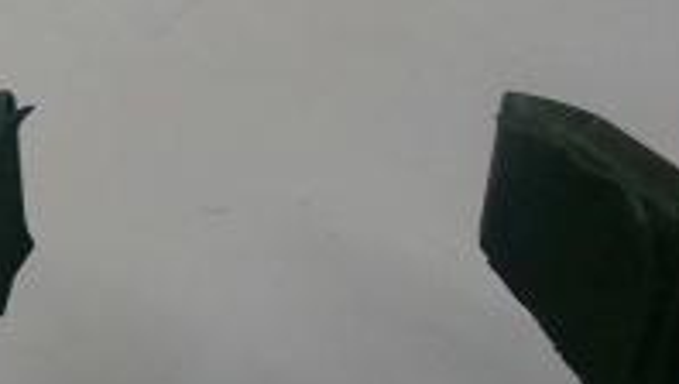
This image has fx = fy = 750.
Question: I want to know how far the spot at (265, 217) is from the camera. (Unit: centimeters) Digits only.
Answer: 18.3

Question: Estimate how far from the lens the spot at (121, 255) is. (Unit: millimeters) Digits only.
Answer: 171

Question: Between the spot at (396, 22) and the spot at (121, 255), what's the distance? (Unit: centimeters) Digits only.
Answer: 12.3

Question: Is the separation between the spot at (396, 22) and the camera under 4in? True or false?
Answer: false

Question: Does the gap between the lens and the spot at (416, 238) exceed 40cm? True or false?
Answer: false

